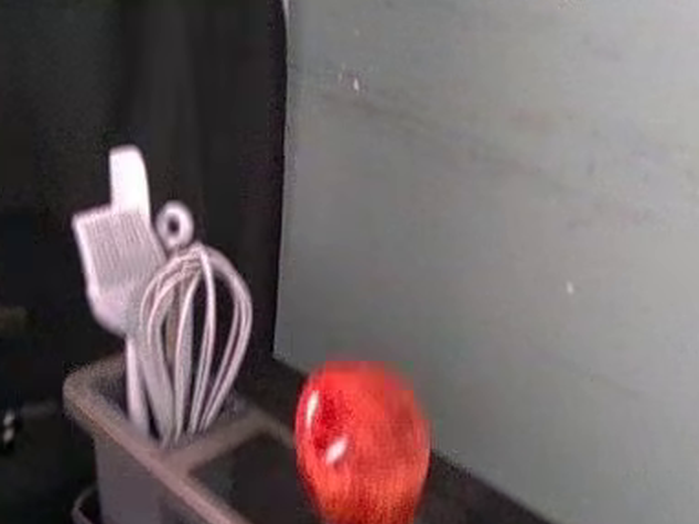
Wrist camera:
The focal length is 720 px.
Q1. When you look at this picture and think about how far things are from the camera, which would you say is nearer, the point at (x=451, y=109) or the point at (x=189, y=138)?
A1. The point at (x=451, y=109).

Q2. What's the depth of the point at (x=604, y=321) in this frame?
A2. Around 77 centimetres.

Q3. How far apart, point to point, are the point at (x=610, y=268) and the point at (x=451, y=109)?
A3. Around 25 centimetres.

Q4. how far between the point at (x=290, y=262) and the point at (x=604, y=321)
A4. Around 47 centimetres.

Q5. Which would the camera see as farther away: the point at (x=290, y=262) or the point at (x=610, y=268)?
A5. The point at (x=290, y=262).

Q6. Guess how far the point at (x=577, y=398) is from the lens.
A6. Around 82 centimetres.

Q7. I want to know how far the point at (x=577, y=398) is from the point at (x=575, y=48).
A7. Around 38 centimetres.

